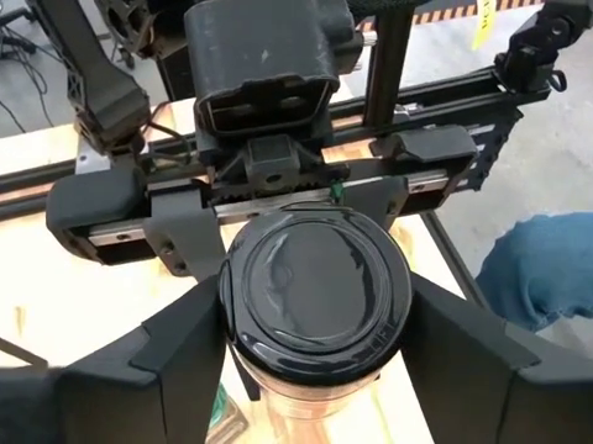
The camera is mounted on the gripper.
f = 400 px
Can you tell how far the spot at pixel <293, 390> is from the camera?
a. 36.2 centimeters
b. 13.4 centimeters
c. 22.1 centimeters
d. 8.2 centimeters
d
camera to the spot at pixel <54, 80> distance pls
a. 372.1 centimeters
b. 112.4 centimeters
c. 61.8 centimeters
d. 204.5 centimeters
d
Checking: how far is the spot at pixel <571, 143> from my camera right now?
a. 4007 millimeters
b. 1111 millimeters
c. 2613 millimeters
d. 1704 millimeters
d
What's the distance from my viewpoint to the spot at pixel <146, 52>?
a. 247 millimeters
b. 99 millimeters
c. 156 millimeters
a
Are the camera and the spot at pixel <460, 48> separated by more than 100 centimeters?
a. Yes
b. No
a
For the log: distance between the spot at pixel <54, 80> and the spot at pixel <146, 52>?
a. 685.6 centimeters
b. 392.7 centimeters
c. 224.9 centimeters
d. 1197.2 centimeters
c
